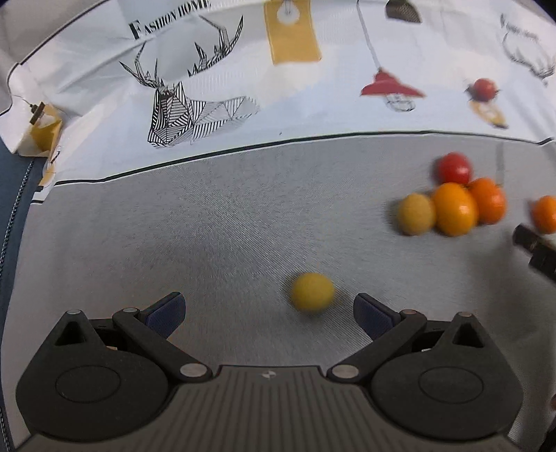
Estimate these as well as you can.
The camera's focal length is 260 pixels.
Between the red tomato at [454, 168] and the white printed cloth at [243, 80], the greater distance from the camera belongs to the white printed cloth.
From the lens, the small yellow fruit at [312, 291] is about 0.153 m away.
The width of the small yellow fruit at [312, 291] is 0.029 m.
